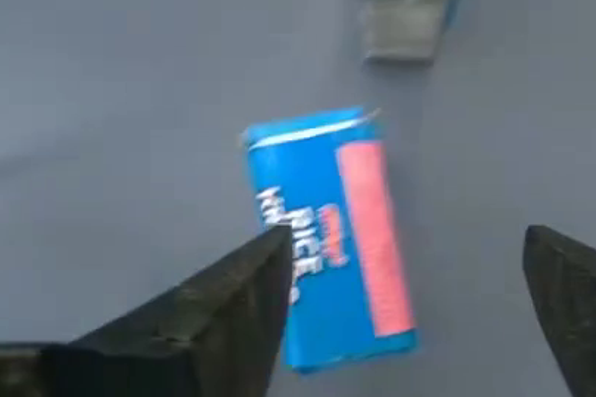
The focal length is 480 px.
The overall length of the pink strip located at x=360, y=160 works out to 2.2 inches.
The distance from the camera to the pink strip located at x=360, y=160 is 5.5 inches.
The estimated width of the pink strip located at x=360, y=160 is 0.5 inches.
